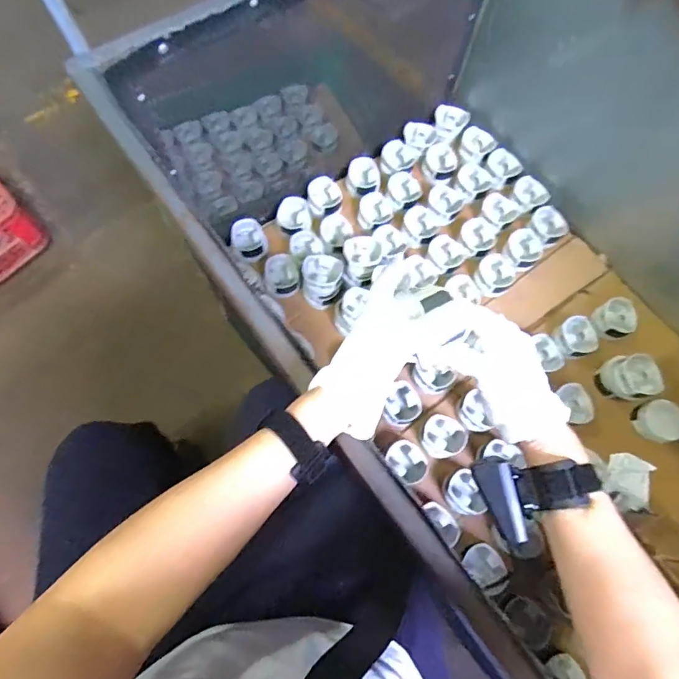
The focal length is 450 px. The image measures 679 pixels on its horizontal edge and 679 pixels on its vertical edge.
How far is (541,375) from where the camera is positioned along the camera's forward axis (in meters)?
0.41

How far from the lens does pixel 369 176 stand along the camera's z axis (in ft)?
3.29

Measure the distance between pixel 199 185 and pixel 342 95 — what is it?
0.46m

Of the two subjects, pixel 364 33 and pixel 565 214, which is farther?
pixel 364 33

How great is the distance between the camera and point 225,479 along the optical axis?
32.7 cm

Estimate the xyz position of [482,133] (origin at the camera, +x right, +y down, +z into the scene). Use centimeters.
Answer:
(32.7, -46.9, 103.7)

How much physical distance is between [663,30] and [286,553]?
0.92 meters

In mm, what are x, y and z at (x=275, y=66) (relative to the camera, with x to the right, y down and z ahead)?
(-173, -743, 1235)

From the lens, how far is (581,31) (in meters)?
0.80

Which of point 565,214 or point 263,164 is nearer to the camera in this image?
point 565,214

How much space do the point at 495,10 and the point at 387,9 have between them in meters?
0.65

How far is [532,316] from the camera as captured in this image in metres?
0.94

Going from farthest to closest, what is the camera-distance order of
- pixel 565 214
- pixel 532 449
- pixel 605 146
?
pixel 565 214, pixel 605 146, pixel 532 449

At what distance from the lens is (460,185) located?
1.01m

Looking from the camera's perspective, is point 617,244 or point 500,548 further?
point 617,244

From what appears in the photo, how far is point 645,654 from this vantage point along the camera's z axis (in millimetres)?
295

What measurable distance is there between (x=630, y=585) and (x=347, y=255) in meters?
0.69

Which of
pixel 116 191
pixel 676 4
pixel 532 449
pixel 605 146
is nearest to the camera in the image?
pixel 532 449

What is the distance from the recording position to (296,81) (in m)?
1.29

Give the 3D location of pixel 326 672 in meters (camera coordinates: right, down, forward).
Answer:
(-0.010, 0.248, 0.338)

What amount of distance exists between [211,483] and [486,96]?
3.344 feet

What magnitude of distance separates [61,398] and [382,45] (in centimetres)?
139.2

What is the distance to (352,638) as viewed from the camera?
0.36 meters
